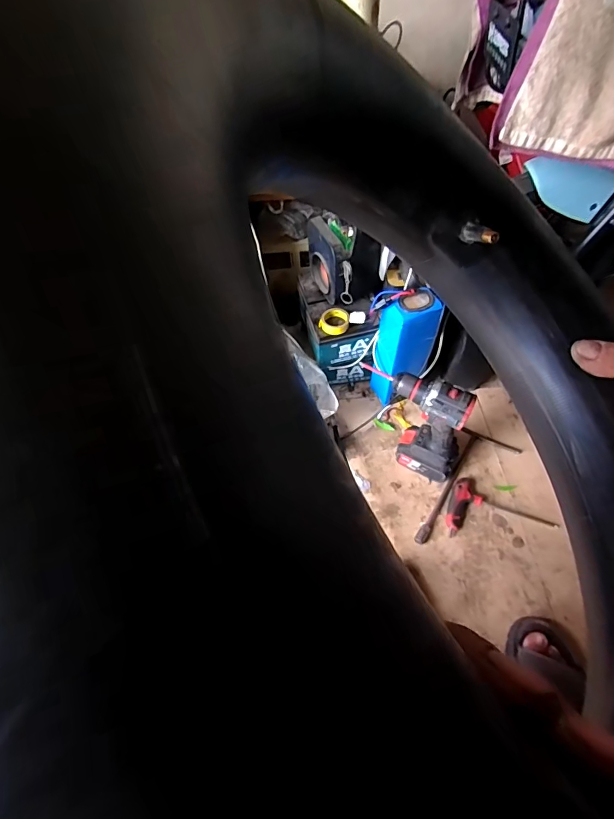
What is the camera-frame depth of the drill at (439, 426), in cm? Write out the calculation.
Edge pixels: (437, 380), (437, 482)
Physical size across the line of sight ~ 19.4 cm
Apparent size = 482 - 380 = 102 px
Focal length ~ 420 px
Depth = focal length * physical size / apparent size = 420 * 19.4 / 102 = 79.9 cm
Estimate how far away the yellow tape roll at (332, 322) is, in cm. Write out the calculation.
Edge pixels: (318, 322), (349, 322)
Physical size across the line of sight ~ 6.2 cm
Apparent size = 349 - 318 = 31 px
Depth = focal length * physical size / apparent size = 420 * 6.2 / 31 = 84.0 cm
